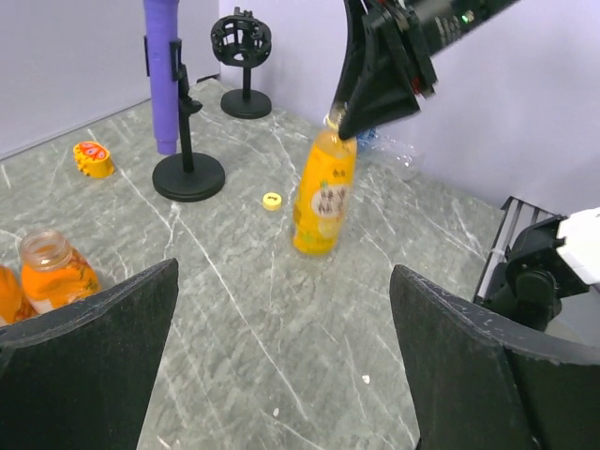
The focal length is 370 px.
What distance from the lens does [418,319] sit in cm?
11.3

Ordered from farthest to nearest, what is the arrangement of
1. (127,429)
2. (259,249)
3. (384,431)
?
(259,249) > (384,431) > (127,429)

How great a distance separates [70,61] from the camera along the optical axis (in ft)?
2.01

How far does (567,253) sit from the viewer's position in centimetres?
36.0

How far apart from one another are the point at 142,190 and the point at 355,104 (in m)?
0.38

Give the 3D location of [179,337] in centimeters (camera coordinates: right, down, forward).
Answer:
(-13.5, 12.5, 41.4)

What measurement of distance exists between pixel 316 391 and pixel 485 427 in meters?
0.35

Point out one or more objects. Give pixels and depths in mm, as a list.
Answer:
- table [282,375]: 400 mm
- bottle [323,195]: 426 mm

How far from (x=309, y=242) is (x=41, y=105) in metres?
0.52

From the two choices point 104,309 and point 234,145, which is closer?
point 104,309

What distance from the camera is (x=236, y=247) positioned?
518mm

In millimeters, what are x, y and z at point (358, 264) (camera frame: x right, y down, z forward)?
(85, 53, 523)

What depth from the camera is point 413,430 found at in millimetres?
376

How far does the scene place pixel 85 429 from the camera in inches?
3.37

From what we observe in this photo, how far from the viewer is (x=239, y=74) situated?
85.0 cm

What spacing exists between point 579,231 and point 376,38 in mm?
276

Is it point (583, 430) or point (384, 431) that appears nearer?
point (583, 430)

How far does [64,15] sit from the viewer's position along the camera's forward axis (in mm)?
571
